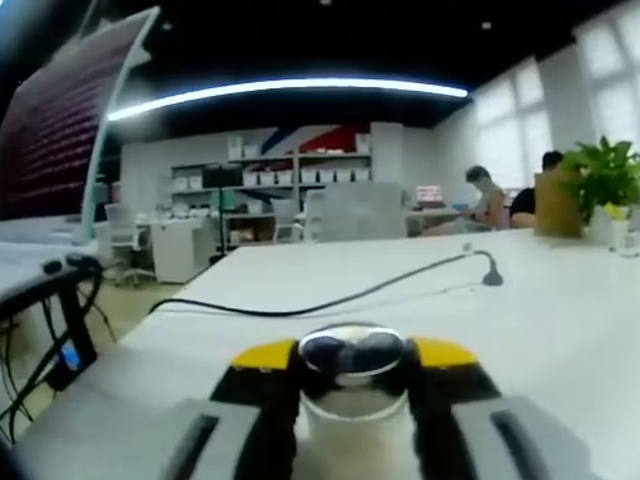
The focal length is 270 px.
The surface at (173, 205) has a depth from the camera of 486.3 cm.
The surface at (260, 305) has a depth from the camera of 38.4 cm.
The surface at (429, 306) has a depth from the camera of 33.5 cm.
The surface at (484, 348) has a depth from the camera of 20.8 cm.
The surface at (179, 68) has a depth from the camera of 253.2 cm.
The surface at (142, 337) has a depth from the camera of 25.7 cm.
